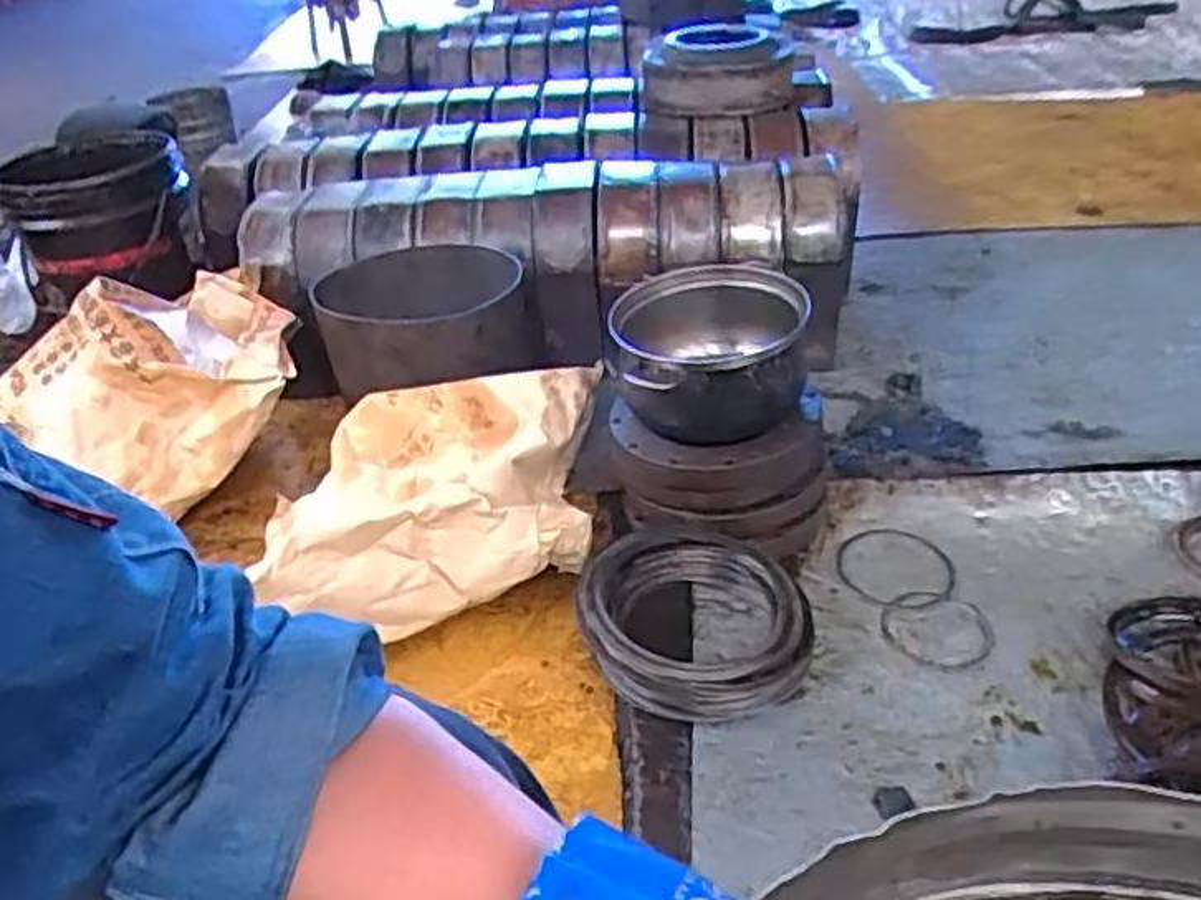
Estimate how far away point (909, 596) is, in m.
1.045
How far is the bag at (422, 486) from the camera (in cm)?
107.2
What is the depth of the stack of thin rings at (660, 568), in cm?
95.6
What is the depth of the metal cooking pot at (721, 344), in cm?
105.3
